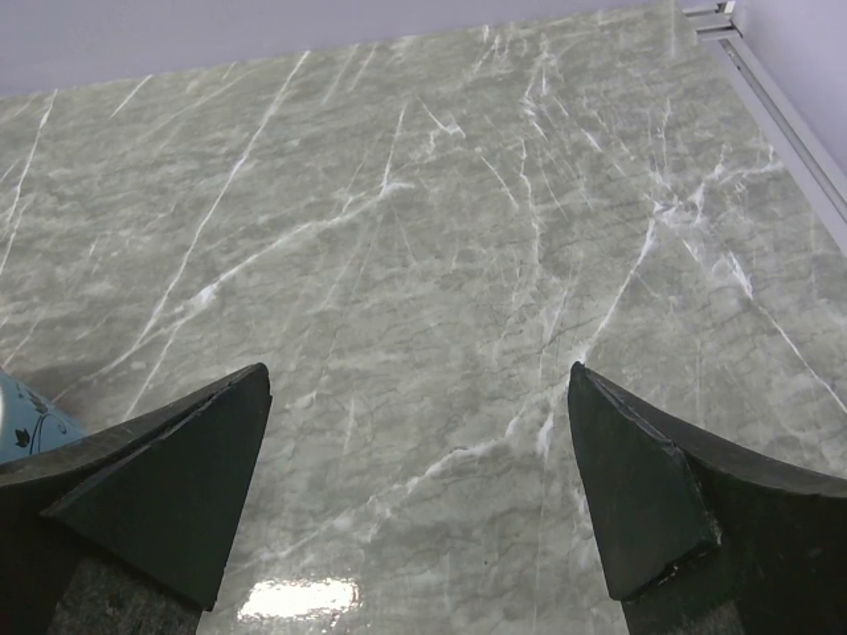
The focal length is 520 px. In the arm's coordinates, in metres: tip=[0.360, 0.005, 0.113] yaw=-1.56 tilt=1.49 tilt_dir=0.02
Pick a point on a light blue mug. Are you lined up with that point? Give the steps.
Light blue mug: pixel (33, 426)
Where the gripper would land if it went straight down: (454, 490)
Offset right in the picture ≈ -0.130 m
Offset up in the picture ≈ -0.004 m
Picture right, in the arm's axes = (cos(yaw), sin(yaw)) = (cos(-1.56), sin(-1.56)) = (0.011, -1.000)
Picture up, in the arm's axes = (-sin(yaw), cos(yaw)) = (1.000, 0.011)
Move = offset right × picture right + offset up × picture up = -0.130 × (0.011, -1.000) + (-0.004) × (1.000, 0.011) = (-0.005, 0.130) m
New position = tip + move = (0.360, 0.005) + (-0.005, 0.130) = (0.355, 0.135) m
Length of the move = √((-0.005)² + 0.130²) = 0.130 m
Lined up (within 0.02 m)? 0.130 ≥ 0.02, so no
